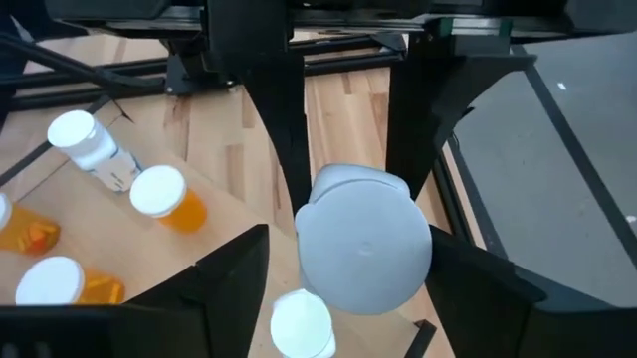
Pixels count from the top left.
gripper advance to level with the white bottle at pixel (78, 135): 17.3 centimeters.
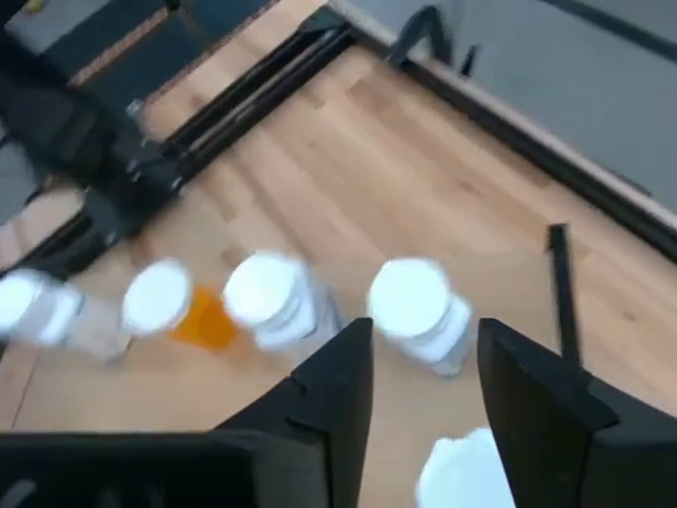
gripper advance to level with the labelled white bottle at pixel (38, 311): 15.7 centimeters.
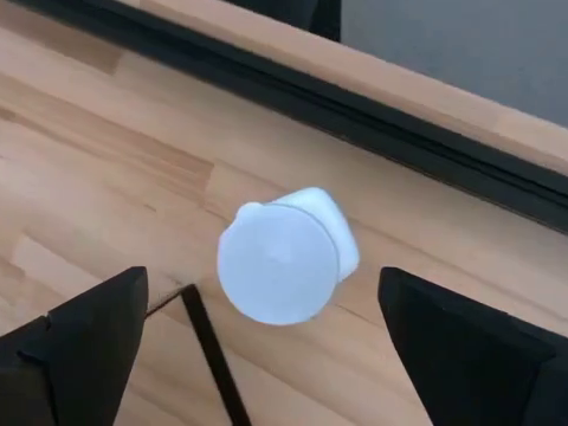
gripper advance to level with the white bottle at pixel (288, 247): 1.2 centimeters.
